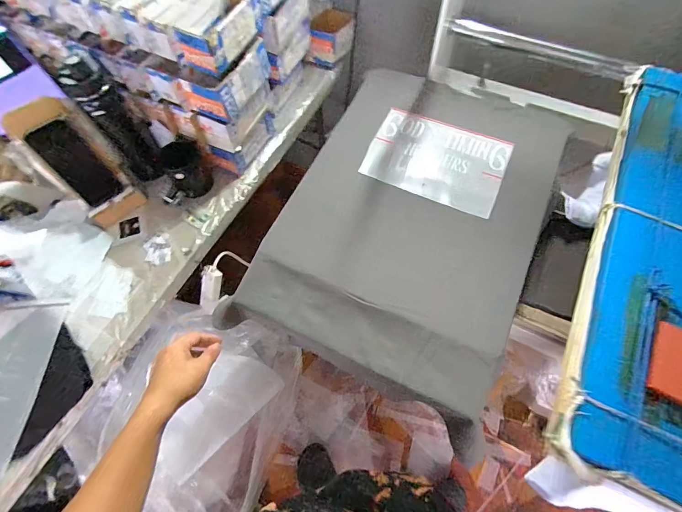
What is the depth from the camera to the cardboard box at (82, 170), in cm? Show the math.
Edges: (23, 105), (134, 215)
True size across the line of sight ≈ 32.0 cm
Size in the image = sqrt((134 - 23)^2 + (215 - 105)^2) = 156 px
Focal length ≈ 360 px
Depth = focal length * true size / size in the image = 360 * 32.0 / 156 = 73.8 cm
